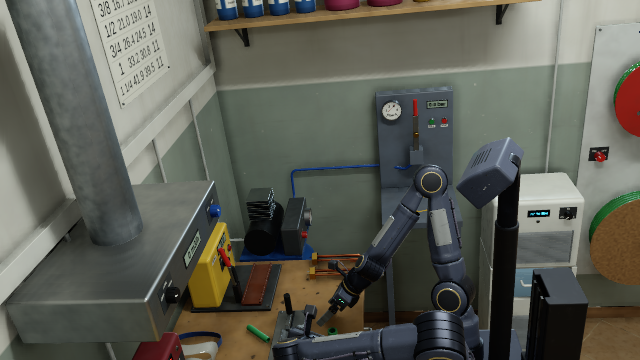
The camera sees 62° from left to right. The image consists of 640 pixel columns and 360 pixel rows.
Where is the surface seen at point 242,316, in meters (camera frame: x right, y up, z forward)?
(-0.268, -0.472, 1.847)

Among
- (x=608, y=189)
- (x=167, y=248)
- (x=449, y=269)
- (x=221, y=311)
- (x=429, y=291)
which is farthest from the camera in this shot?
(x=429, y=291)

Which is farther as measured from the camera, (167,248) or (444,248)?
(444,248)

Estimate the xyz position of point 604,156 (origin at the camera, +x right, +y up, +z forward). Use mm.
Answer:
(1286, 106, 2417)

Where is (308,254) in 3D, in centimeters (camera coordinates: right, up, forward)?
(-5.3, -34.4, 247.1)

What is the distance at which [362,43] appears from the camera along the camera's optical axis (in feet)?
7.62

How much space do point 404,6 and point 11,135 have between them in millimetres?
1430

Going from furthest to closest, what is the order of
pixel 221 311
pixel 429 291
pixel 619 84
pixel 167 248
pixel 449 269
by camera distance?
pixel 429 291, pixel 619 84, pixel 221 311, pixel 449 269, pixel 167 248

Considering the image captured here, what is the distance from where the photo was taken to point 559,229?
2.32 m

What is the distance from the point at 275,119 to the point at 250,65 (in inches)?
10.89

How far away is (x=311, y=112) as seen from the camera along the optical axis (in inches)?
98.08

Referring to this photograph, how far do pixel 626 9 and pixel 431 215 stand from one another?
1382 mm

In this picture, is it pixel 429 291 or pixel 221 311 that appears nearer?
pixel 221 311

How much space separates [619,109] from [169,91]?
1.82 m

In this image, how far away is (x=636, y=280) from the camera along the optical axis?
260.3 cm

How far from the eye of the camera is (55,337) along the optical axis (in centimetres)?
108.1

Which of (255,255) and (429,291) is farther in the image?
(429,291)

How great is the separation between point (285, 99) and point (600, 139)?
1.44 metres

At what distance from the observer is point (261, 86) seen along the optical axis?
245.4 centimetres

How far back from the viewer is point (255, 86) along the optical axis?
8.058ft

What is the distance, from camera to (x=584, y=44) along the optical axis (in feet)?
7.37

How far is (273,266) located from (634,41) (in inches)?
68.60

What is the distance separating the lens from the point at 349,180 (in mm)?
2639
